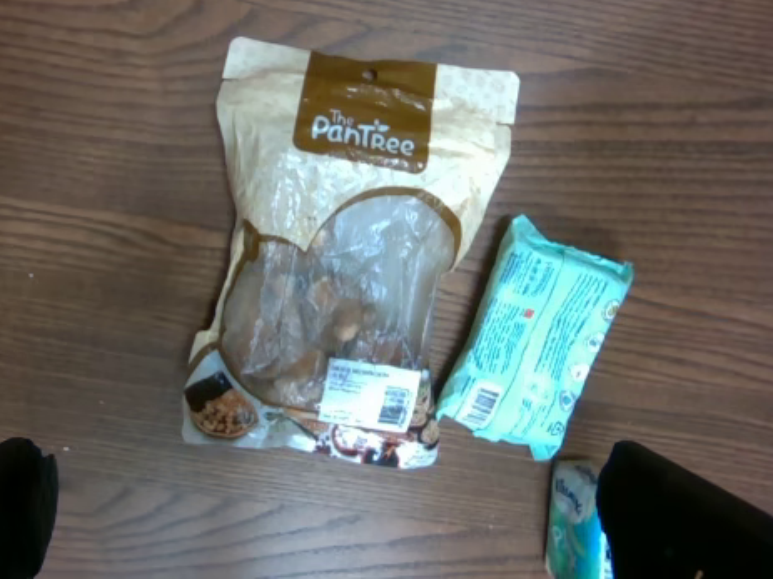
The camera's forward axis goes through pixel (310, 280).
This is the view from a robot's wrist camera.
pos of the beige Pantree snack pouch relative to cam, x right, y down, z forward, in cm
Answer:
(3.0, -7.1, 28.0)
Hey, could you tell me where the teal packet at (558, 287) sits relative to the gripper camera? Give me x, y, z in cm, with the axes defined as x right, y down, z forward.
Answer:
(13.4, 0.4, 29.2)
